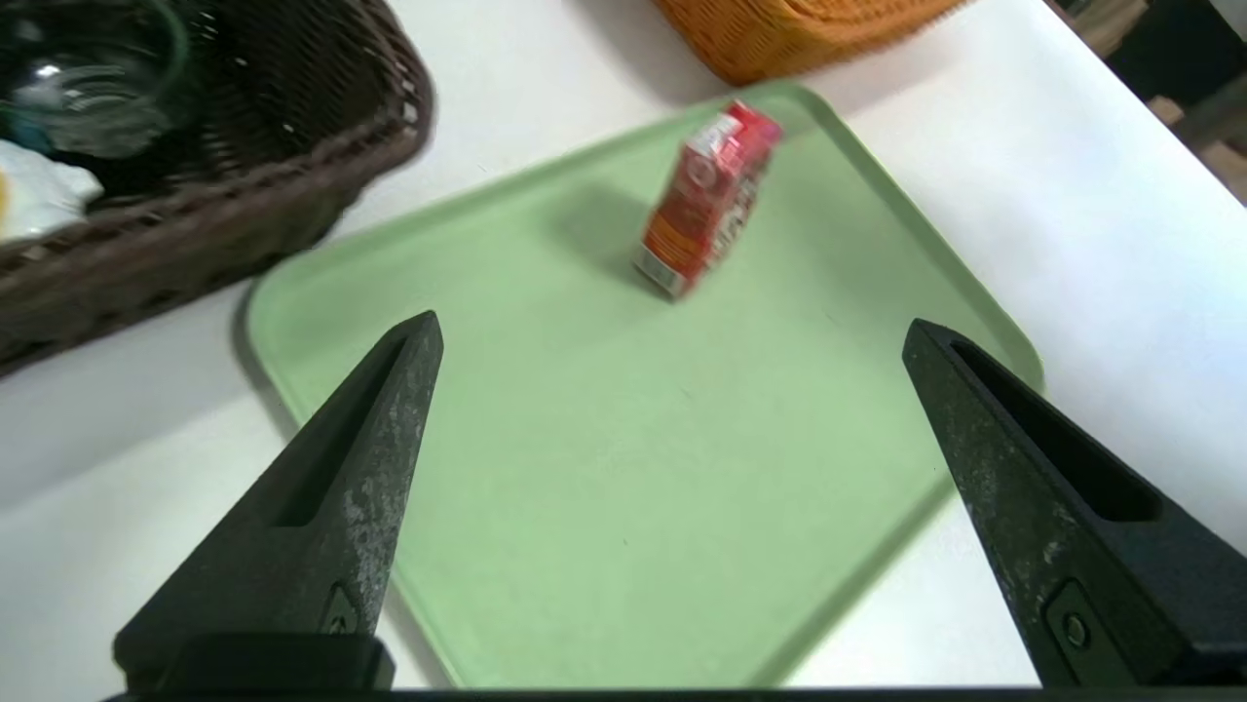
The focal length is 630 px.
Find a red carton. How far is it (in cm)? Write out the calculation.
Pixel: (699, 217)
Opposite edges: (667, 290), (749, 107)
Size in pixels = sqrt((749 - 667)^2 + (290 - 107)^2) = 201 px
Real size: about 9.7 cm
Distance from the camera = focal length * real size / size in pixels = 630 * 9.7 / 201 = 30.4 cm
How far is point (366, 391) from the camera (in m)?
0.096
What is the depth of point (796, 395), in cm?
33.9
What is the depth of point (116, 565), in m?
0.222
